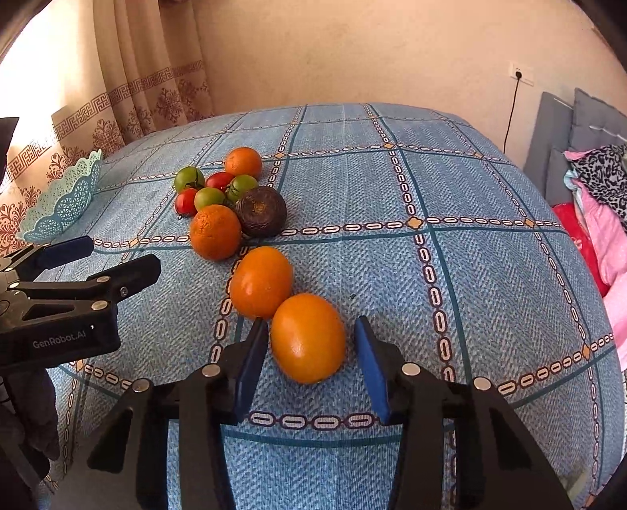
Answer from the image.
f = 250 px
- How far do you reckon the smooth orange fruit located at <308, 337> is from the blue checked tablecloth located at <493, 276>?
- 12.8 centimeters
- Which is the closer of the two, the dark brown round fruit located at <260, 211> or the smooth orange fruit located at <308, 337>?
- the smooth orange fruit
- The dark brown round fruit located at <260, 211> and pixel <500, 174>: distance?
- 27.2 centimeters
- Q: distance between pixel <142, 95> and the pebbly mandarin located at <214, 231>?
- 76.7 centimeters
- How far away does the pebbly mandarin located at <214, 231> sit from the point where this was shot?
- 15.1 centimeters
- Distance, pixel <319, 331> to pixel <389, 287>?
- 6.0 centimeters
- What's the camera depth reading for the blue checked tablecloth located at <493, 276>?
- 13.2 centimeters
